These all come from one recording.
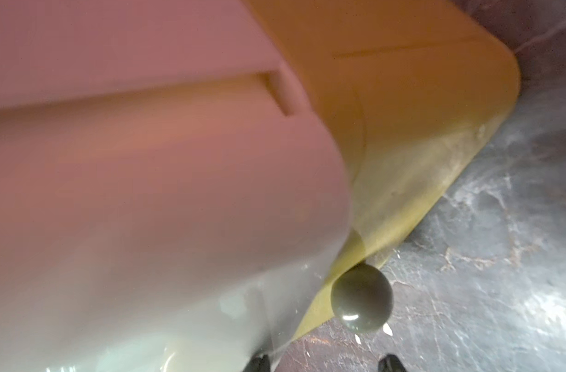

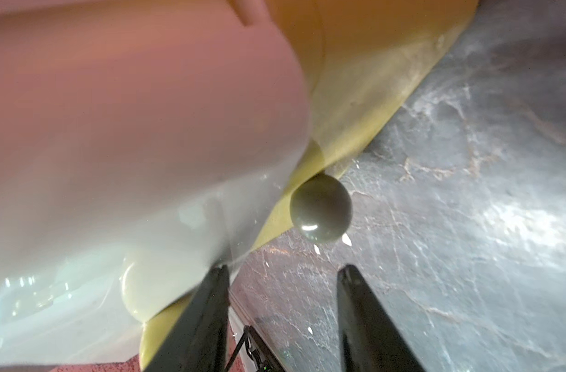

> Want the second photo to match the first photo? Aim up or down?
up
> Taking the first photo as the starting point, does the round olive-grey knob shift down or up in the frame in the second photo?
up
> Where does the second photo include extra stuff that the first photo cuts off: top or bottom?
bottom
